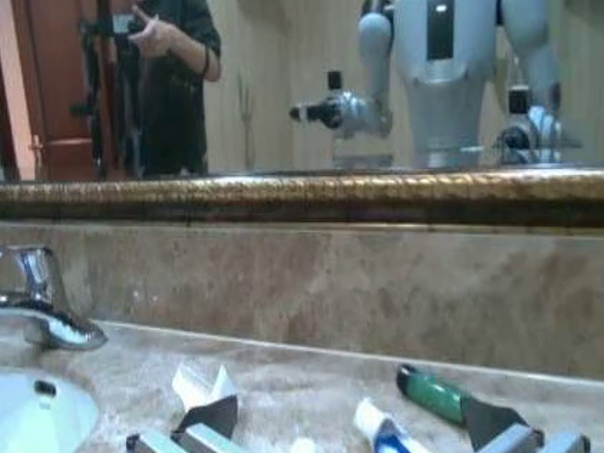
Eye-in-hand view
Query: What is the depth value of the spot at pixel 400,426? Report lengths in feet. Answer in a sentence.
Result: The depth is 1.5 feet.
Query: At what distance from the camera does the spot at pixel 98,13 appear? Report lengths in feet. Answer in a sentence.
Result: The depth is 7.5 feet.
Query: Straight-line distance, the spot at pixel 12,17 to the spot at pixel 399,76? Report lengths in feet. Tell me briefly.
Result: approx 7.0 feet
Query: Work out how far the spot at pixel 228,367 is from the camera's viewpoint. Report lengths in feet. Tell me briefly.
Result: Somewhere near 2.0 feet.
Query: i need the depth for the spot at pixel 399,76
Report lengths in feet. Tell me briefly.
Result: 4.6 feet or so.
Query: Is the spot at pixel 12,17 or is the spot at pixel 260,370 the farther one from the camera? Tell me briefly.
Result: The spot at pixel 12,17.
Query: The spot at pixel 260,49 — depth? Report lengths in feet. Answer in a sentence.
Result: I'd say 9.4 feet.
